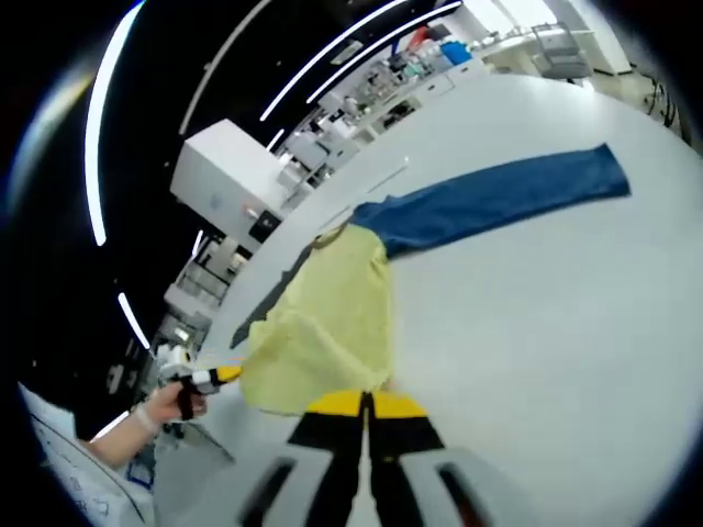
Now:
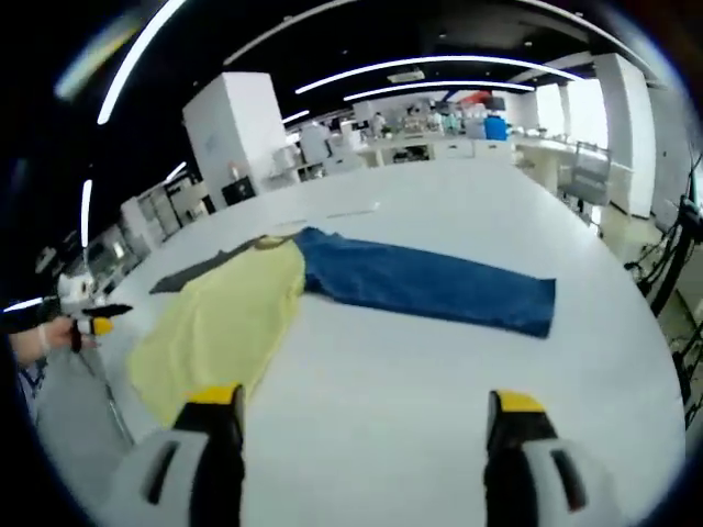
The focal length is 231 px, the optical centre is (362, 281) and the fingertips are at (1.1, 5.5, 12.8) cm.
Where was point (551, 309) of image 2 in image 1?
[619, 167]
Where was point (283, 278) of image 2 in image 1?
[362, 256]
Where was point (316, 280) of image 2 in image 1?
[397, 242]
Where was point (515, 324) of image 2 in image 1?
[601, 191]
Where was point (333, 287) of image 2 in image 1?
[417, 238]
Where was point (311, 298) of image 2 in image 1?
[399, 259]
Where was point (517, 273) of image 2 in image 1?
[571, 152]
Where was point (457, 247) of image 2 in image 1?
[505, 154]
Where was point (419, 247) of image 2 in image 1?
[473, 170]
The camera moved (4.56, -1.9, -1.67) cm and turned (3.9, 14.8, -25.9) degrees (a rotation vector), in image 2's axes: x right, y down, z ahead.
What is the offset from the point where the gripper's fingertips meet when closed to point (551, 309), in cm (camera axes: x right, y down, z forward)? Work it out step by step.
Same point in image 1: (619, 167)
Lens distortion: too large to triangulate
Estimated depth: about 17.8 cm
Right of the camera: about 19.5 cm
Down from the camera: about 2.8 cm
From the fingertips = (right, down, depth) - fingertips = (19.5, 2.8, 17.8) - (1.1, 5.5, 12.8) = (18.4, -2.7, 5.0) cm
Would the fingertips close on that exact spot? no
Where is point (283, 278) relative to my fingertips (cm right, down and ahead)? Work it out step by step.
Same point in image 1: (362, 256)
Lens distortion: too large to triangulate
Estimated depth: about 32.4 cm
Right of the camera: about -11.5 cm
Down from the camera: about -0.5 cm
From the fingertips = (right, down, depth) - fingertips = (-11.5, -0.5, 32.4) - (1.1, 5.5, 12.8) = (-12.6, -6.0, 19.6) cm
Would the fingertips close on that exact spot? no
